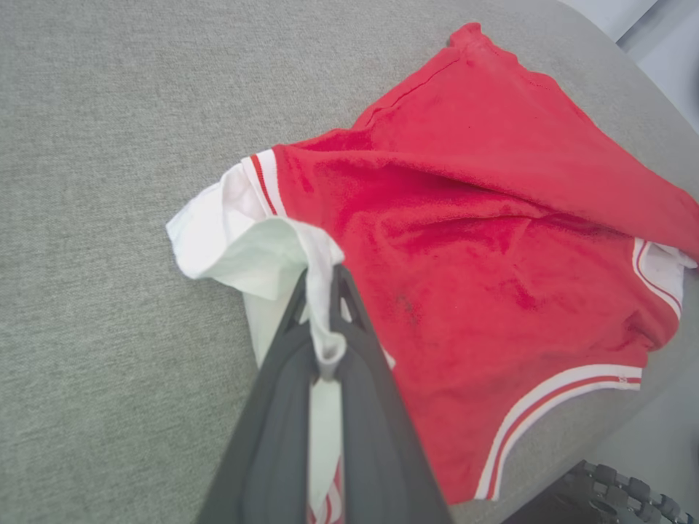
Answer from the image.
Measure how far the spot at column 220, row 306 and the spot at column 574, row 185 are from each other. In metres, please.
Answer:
0.250 metres
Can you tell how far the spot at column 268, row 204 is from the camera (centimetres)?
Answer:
17.0 centimetres
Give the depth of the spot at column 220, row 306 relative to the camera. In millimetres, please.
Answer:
159 millimetres
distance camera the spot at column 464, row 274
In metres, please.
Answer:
0.209 metres
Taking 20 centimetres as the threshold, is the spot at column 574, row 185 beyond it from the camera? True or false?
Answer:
true
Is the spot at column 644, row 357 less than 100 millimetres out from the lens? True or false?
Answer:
false
